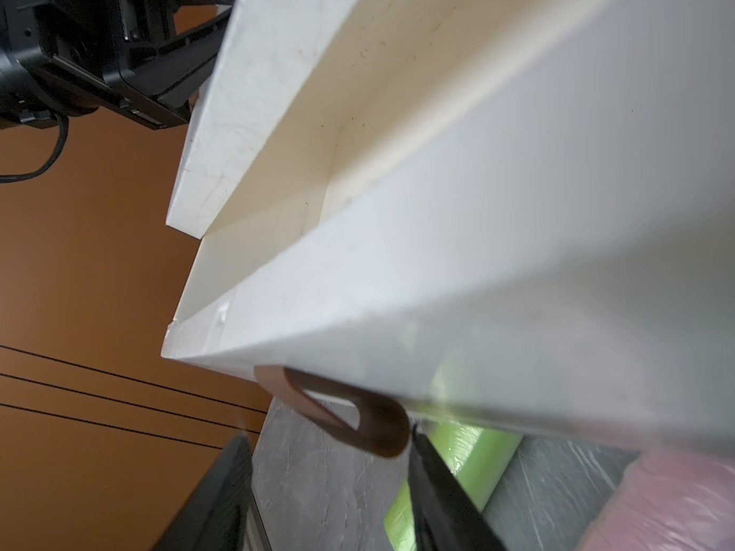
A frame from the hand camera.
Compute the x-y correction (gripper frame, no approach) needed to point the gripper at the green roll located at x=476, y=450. 9.2 centimetres right and 11.5 centimetres down
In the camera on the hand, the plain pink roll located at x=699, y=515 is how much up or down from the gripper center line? 5.3 centimetres down
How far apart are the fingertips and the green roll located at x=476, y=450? Approximately 17.0 centimetres
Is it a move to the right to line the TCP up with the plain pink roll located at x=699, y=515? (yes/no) Yes
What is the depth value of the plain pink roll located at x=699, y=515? Approximately 13.2 centimetres
